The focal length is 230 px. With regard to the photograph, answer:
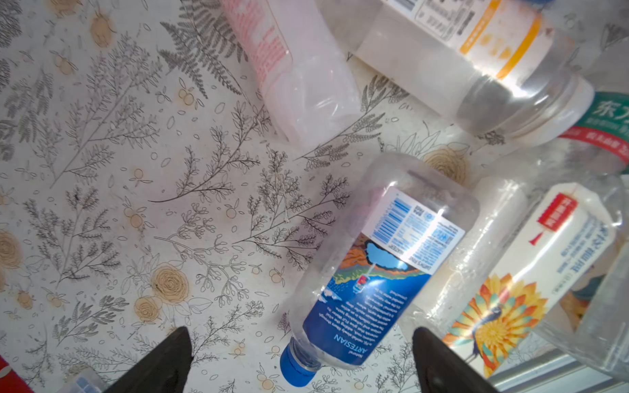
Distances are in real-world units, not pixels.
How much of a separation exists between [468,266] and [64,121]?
33.5cm

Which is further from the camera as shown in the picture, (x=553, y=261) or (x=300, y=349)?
(x=300, y=349)

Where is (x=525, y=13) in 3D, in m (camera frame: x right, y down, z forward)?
(0.100, -0.081, 0.119)

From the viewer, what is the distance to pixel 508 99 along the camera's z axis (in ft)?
0.423

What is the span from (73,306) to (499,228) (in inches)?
15.28

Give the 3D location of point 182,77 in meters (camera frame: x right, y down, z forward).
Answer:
(-0.107, -0.089, 0.185)

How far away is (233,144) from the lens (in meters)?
0.191

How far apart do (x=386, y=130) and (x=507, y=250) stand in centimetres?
10.5

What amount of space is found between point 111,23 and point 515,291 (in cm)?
33.0

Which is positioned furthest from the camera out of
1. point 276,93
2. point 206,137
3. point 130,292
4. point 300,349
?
point 130,292

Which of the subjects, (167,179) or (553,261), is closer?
(553,261)

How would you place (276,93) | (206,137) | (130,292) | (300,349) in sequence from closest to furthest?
(276,93) → (300,349) → (206,137) → (130,292)

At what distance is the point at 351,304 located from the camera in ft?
0.440

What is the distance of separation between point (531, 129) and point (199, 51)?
23.0 cm

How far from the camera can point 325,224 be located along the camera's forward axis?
0.197 m

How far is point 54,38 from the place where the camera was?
0.609 ft

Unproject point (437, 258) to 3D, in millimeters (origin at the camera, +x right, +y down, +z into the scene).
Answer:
(68, 33, 129)

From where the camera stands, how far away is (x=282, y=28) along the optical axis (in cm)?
12.0

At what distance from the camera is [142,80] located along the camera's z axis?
187mm

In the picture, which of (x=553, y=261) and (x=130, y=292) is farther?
(x=130, y=292)

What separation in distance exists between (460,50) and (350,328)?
0.503ft

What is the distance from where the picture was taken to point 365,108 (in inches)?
7.14

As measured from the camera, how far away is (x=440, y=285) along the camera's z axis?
0.148 meters
